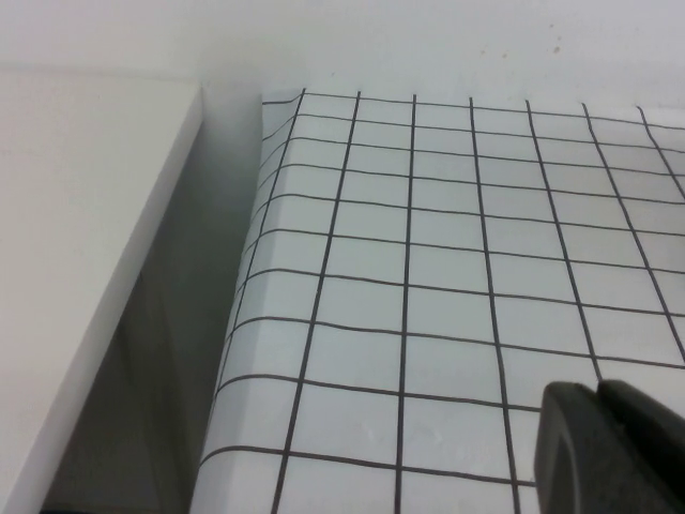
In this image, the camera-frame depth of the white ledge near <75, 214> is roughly 42.6 centimeters.
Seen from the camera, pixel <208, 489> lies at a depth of 27.9 centimeters.
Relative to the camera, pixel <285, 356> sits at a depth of 34.0 centimeters.
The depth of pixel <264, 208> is 46.5 centimeters.
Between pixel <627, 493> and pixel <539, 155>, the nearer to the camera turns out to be pixel <627, 493>.
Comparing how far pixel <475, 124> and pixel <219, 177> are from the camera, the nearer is pixel <475, 124>.
